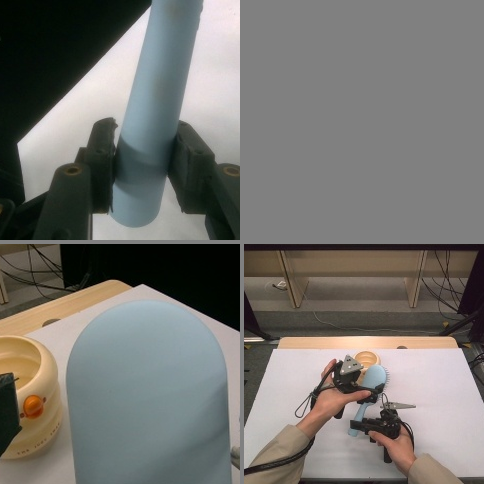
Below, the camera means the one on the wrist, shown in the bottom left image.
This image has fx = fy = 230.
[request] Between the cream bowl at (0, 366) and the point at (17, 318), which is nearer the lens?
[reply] The cream bowl at (0, 366).
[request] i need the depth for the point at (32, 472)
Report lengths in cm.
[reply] 23.7 cm.
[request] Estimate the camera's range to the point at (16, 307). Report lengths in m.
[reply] 1.691 m.
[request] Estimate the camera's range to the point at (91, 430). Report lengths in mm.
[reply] 99 mm.
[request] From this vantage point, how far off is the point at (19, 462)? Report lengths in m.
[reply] 0.242 m.
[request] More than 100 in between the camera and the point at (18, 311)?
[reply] No.
